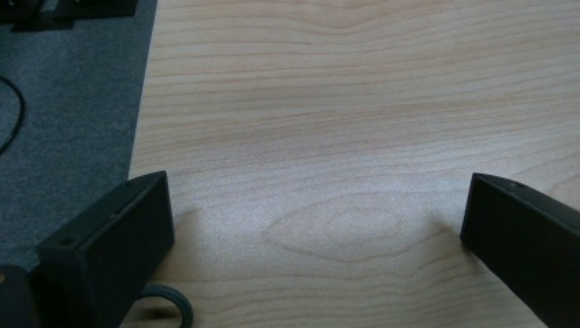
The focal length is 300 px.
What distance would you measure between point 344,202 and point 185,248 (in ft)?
0.179

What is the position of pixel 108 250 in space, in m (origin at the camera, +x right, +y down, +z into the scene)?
(-0.036, 0.017, 0.059)

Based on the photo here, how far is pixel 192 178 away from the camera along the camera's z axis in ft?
0.350

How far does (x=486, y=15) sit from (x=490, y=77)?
0.136 ft

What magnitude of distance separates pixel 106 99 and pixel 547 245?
98.5 cm

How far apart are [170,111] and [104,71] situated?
3.109ft

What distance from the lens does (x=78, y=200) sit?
0.704 metres

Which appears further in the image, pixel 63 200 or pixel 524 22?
pixel 63 200

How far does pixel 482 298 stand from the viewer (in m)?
0.089

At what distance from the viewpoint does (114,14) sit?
996 millimetres

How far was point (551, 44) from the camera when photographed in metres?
0.137

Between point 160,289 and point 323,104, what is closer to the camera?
point 160,289

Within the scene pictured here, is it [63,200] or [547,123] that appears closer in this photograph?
[547,123]

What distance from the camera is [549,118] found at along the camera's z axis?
0.118 metres

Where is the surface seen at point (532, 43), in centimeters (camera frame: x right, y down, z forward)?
(11.3, -5.6, 13.7)

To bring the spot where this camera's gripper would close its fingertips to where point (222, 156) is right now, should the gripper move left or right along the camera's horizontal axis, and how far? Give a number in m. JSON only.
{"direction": "left", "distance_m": 0.035}

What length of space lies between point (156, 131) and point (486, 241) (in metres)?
0.115

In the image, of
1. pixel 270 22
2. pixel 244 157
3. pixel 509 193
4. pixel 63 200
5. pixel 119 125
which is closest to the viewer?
pixel 509 193

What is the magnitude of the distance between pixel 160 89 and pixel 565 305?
14.1 centimetres

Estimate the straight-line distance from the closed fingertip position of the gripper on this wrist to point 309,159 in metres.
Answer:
0.010

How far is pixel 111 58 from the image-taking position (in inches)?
35.66

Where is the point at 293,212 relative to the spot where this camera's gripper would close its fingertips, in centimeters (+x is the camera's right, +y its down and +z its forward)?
(-0.8, 0.9, -1.3)

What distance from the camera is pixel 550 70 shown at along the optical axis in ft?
0.425

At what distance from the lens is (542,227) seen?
6.3 cm

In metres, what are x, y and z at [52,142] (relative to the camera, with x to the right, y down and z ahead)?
(-0.624, -0.057, 0.774)

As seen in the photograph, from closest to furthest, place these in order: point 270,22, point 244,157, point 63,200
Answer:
point 244,157, point 270,22, point 63,200

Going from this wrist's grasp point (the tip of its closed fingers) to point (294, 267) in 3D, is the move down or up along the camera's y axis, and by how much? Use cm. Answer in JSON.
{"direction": "down", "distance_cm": 2.5}
